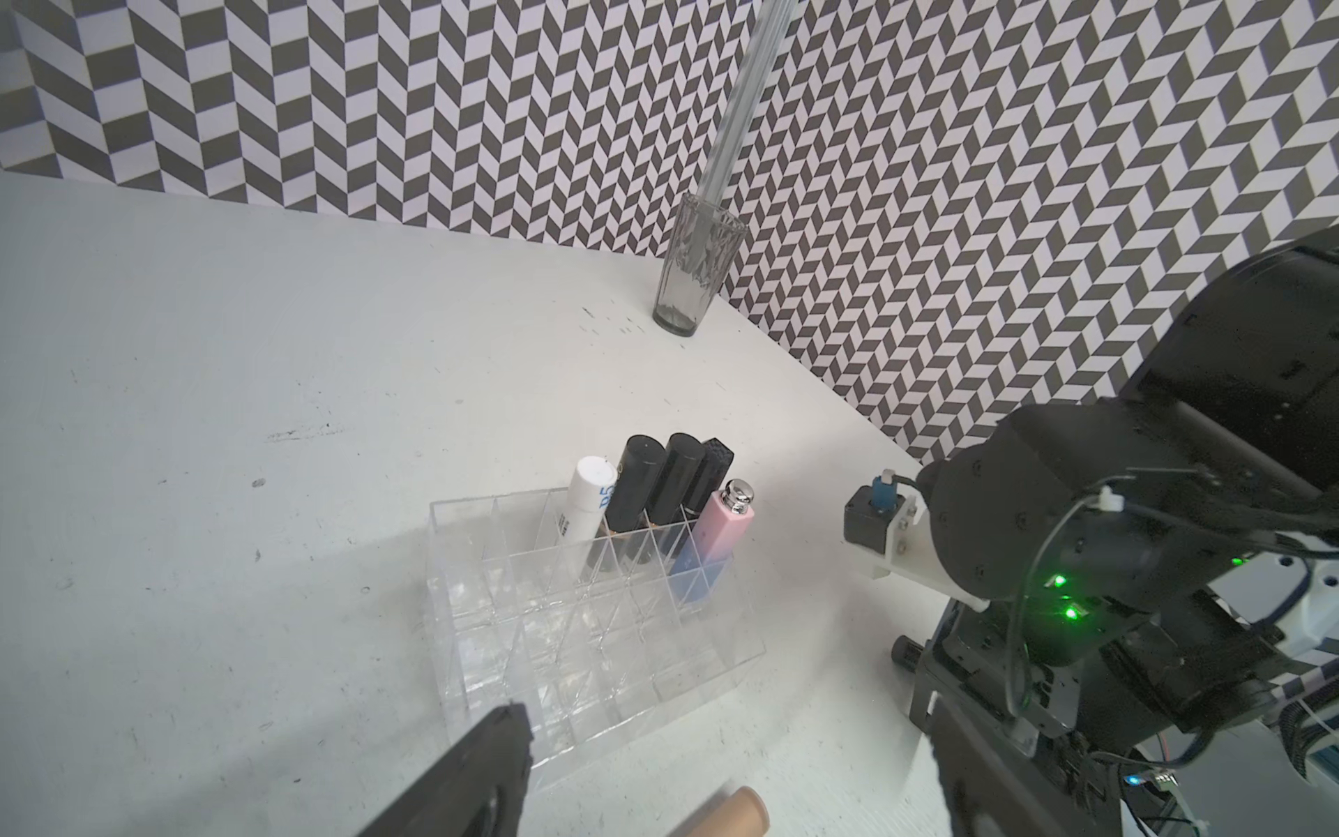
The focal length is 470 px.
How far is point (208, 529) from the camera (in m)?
0.222
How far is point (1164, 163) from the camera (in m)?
0.485
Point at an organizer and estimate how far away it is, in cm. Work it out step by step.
Position in the image: (607, 632)
Edges: (434, 654), (748, 602)
Apparent span = √((748 - 434)² + (654 - 602)²) = 318 px
Physical span ≈ 19.0 cm
Distance = focal length · physical span / apparent span = 470 · 19.0 / 318 = 28.1 cm
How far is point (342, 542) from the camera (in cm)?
24.3
